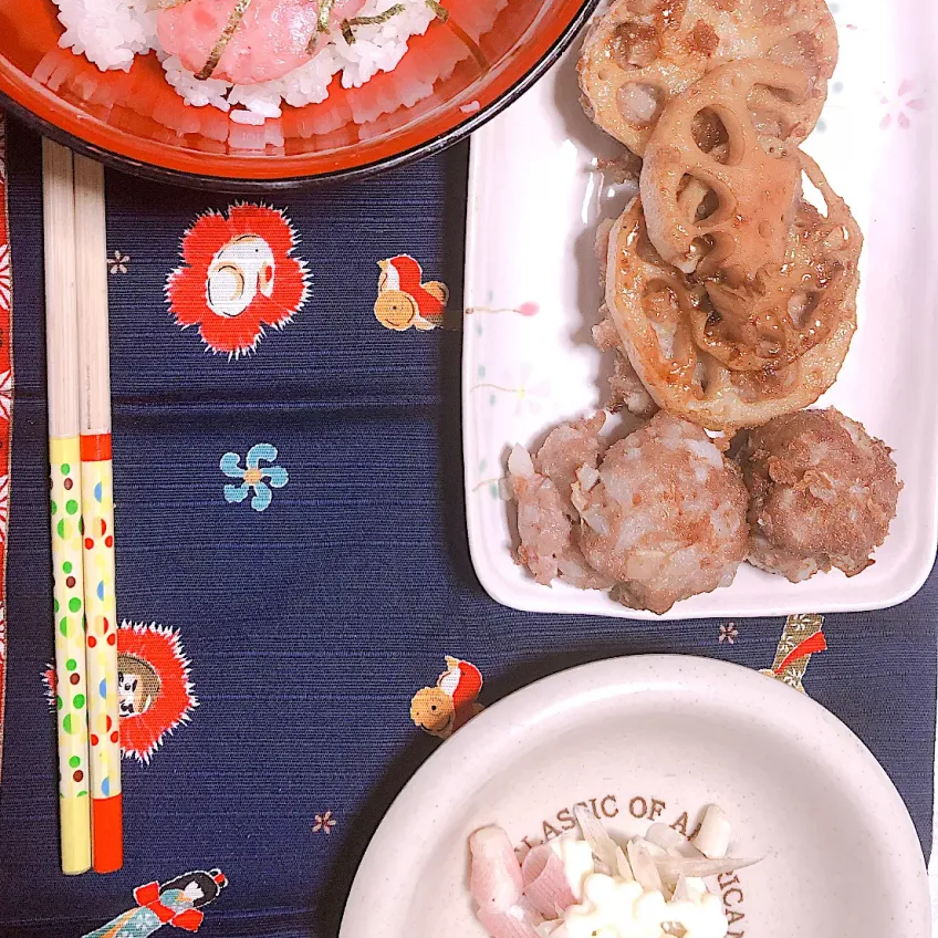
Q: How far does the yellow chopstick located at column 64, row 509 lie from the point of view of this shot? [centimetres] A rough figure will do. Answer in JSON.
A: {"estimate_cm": 41}
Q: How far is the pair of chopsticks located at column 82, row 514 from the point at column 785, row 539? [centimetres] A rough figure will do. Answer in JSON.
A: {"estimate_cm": 17}
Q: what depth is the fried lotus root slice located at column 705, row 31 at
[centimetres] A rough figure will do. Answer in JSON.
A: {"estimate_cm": 41}
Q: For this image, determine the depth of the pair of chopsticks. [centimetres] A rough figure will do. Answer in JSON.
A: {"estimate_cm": 41}
